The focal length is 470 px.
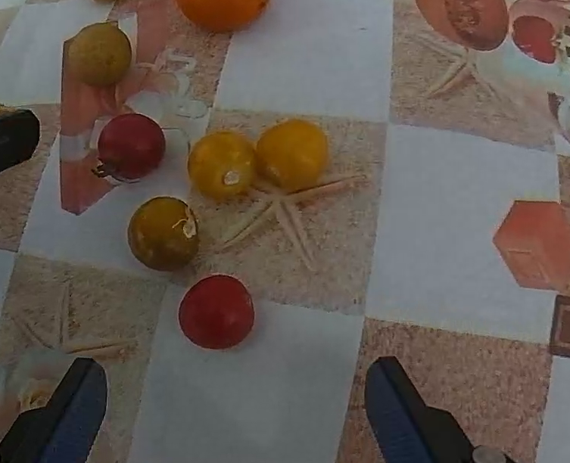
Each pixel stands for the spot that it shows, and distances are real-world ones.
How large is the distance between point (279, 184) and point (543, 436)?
0.118 metres

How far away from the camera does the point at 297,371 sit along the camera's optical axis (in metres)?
0.135

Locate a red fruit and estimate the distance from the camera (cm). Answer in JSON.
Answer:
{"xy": [217, 312], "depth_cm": 12.7}

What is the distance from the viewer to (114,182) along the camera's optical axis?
0.529 ft

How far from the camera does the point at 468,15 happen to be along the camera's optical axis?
169 mm

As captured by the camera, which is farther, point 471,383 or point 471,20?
point 471,20

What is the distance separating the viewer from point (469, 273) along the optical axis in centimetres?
13.8

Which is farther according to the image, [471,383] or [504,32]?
[504,32]

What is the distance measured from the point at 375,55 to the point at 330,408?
0.413 feet

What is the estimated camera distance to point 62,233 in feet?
0.516

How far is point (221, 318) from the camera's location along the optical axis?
127 mm

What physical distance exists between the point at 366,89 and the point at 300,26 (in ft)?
0.131

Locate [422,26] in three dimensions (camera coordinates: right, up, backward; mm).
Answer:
(57, 82, -169)

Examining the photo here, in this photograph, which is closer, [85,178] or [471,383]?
[471,383]

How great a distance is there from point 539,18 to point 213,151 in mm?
153

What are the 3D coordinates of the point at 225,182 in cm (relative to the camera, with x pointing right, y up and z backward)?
(-1.8, 1.5, -14.2)

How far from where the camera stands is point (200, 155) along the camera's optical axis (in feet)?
0.463

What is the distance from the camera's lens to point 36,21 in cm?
19.7
